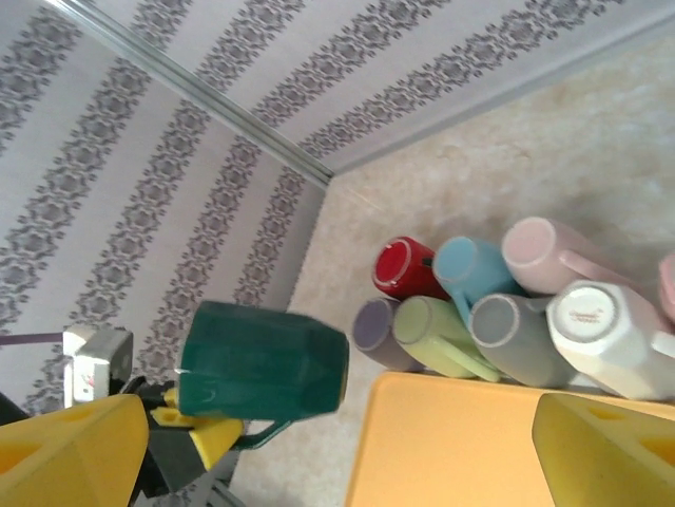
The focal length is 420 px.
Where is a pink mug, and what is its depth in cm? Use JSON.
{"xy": [546, 256], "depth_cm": 37.0}
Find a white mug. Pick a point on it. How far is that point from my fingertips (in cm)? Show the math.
Where the fingertips would meet: pixel (340, 414), depth ≈ 9.3 cm
White mug: pixel (610, 333), depth ≈ 29.5 cm
Forward = object depth − fingertip depth = 29.5 − 9.3 = 20.2 cm
Right of the fingertips ≈ 19.5 cm
Down from the fingertips ≈ 1.9 cm
Total distance = √(forward² + right² + down²) = √(20.2² + 19.5² + 1.9²) = 28.1 cm
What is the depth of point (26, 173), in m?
0.70
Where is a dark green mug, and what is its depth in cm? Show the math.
Pixel: (254, 363)
Opposite edges: (179, 366), (343, 391)
Span in pixels = √((343 − 179)² + (391 − 366)²) = 166 px
True span ≈ 11.0 cm
Depth = focal length × true span / span in pixels = 420 × 11.0 / 166 = 27.8 cm
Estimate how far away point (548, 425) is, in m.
0.09
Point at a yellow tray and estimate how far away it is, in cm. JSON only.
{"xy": [446, 443], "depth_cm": 47.4}
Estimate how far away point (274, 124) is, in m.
0.95
